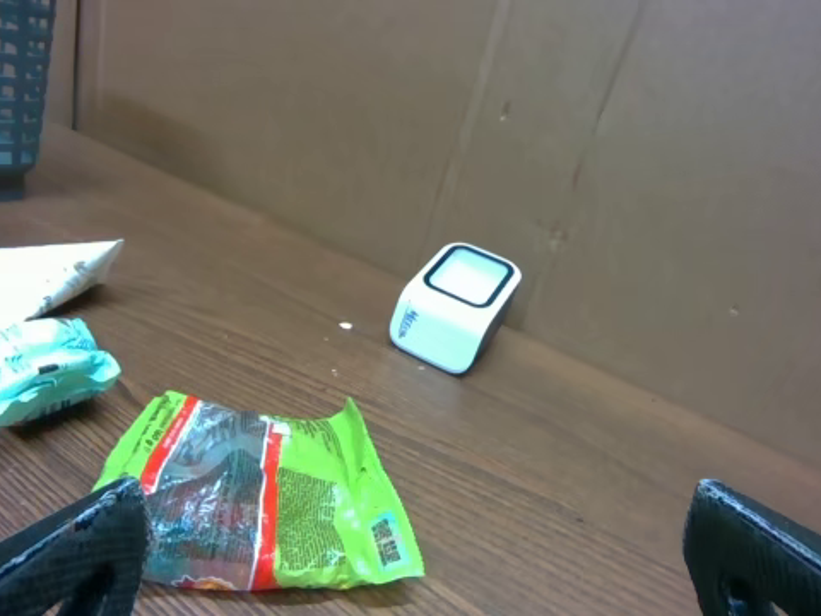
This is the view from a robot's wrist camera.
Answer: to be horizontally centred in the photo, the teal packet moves right.
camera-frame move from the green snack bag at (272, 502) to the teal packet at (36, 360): 0.14 m to the left, 0.07 m up and 0.03 m forward
